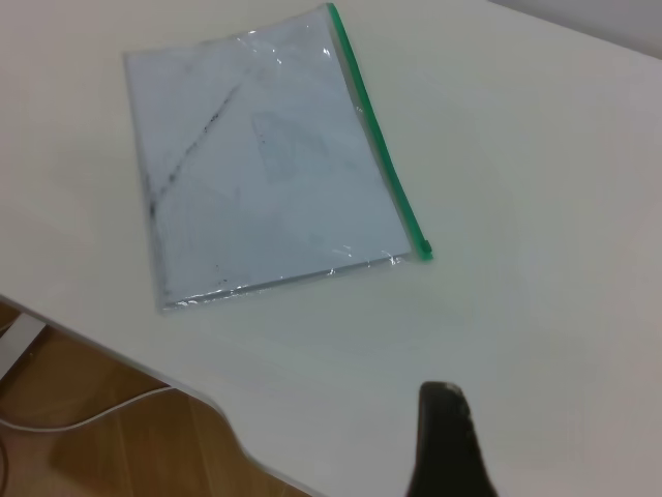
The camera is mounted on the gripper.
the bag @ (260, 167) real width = 9.3 inches.
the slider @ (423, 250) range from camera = 22.1 inches.
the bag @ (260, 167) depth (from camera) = 23.7 inches.
